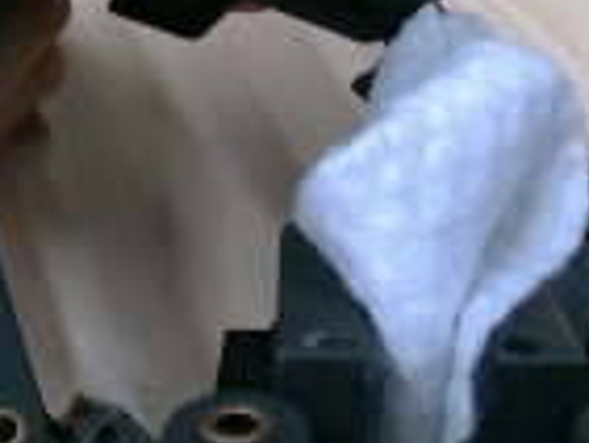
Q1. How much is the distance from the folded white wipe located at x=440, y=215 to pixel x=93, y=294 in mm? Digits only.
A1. 107

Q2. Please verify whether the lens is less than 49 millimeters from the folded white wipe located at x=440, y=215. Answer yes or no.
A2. no

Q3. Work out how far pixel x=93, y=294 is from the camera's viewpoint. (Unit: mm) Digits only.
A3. 178

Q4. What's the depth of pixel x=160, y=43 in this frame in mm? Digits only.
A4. 219

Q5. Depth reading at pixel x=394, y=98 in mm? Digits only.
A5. 100

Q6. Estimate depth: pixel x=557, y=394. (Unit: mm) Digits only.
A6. 74

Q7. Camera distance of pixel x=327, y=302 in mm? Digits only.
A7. 84

